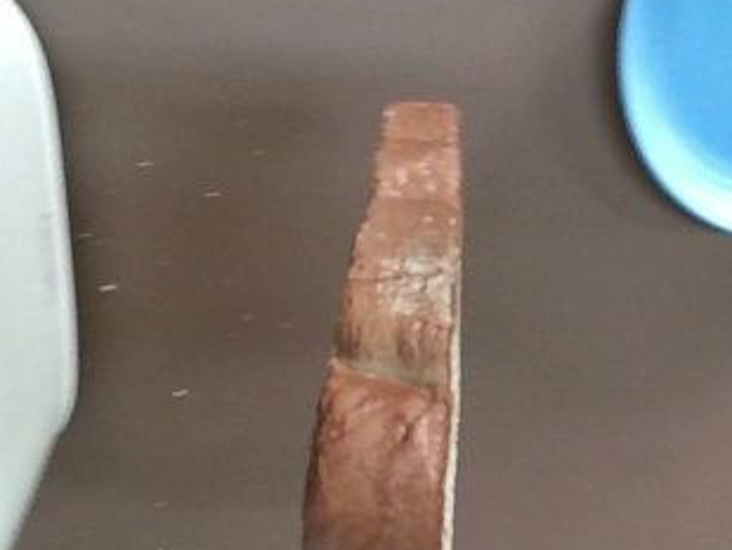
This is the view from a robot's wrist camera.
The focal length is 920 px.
Looking at this photo, what's the depth of the spot located at (388, 437)?
Answer:
11.1 cm
As seen in the photo, which lies farther from the camera: the spot at (20, 331) or the spot at (145, 423)?
Answer:
the spot at (145, 423)
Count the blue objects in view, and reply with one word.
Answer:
One
How much distance separates the camera from the spot at (41, 444)?
Answer:
38.8 cm
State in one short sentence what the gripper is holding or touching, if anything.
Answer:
It can't be seen clearly holding or touching anything.
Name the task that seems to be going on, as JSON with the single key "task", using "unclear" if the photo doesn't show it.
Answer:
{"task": "unclear"}
Find the distance between the spot at (617, 206) and the camera.
Answer:
45.3 cm
